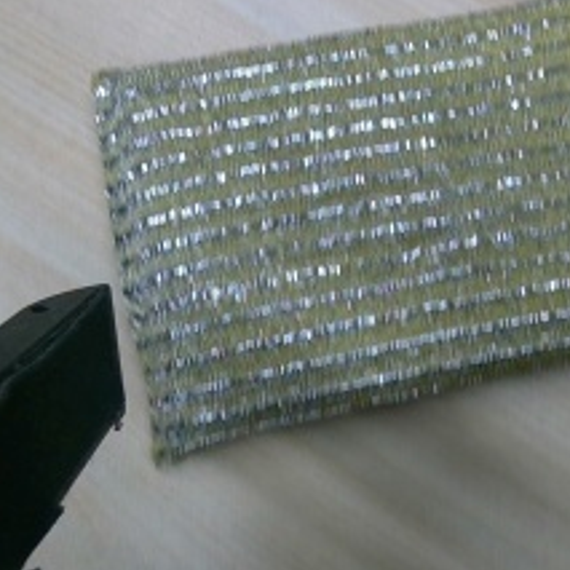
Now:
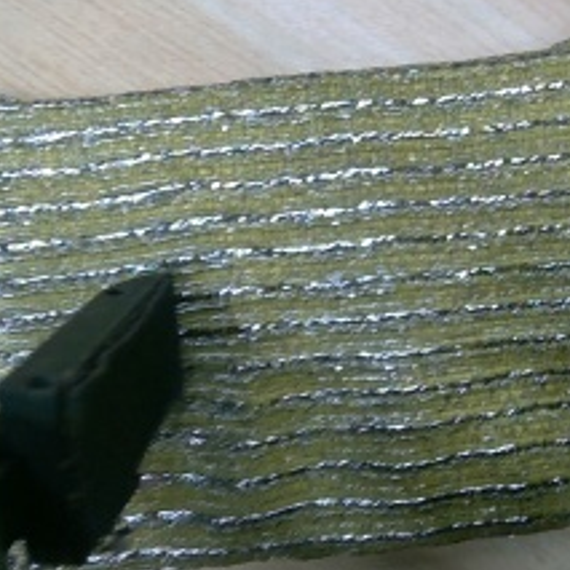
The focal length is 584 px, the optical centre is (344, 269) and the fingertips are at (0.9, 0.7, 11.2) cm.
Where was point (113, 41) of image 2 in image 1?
[170, 38]
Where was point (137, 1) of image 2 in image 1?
[189, 9]
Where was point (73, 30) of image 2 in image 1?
[139, 31]
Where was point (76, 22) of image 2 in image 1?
[141, 25]
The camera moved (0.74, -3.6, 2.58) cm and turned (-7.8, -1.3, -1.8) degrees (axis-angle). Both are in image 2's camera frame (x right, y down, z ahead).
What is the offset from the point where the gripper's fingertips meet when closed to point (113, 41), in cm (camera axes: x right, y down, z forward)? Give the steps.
Same point in image 1: (170, 38)
Lens distortion: small
With the camera's turn undone = (170, 38) rotated by (7.8, 1.3, 1.8) degrees = (182, -64)
Disparity in y = -64 - 41 = -105 px
Pixels from centre = -64 - 269 = -333 px
Depth = (focal length × move down - pixels from centre × move ahead) / disparity = (584 × (-3.6) - (-333) × 2.58) / (-105) = (-2102.4 - (-859.14)) / (-105) = -1243.26 / (-105) = 11.8 cm
Right of the camera = (x - centre x) × depth / focal length = (113 - 344) × 11.8 / 584 = -4.7 cm
Down from the camera = (y - centre y) × depth / focal length = (41 - 269) × 11.8 / 584 = -4.6 cm
From the fingertips = (right, down, depth) - fingertips = (-4.7, -4.6, 11.8) - (0.9, 0.7, 11.2) = (-5.6, -5.3, 0.6) cm
Is that point where the fingertips would close? no
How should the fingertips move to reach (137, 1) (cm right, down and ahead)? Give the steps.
Same point in image 1: (189, 9)
Lens distortion: small
With the camera's turn undone = (189, 9) rotated by (7.8, 1.3, 1.8) degrees = (202, -96)
Disparity in y = -96 - 1 = -97 px
Pixels from centre = -96 - 269 = -365 px
Depth = (focal length × move down - pixels from centre × move ahead) / disparity = (584 × (-3.6) - (-365) × 2.58) / (-97) = (-2102.4 - (-941.7)) / (-97) = -1160.7 / (-97) = 12.0 cm
Right of the camera = (x - centre x) × depth / focal length = (137 - 344) × 12.0 / 584 = -4.3 cm
Down from the camera = (y - centre y) × depth / focal length = (1 - 269) × 12.0 / 584 = -5.5 cm
From the fingertips = (right, down, depth) - fingertips = (-4.3, -5.5, 12.0) - (0.9, 0.7, 11.2) = (-5.2, -6.2, 0.8) cm
Is that point where the fingertips would close? no
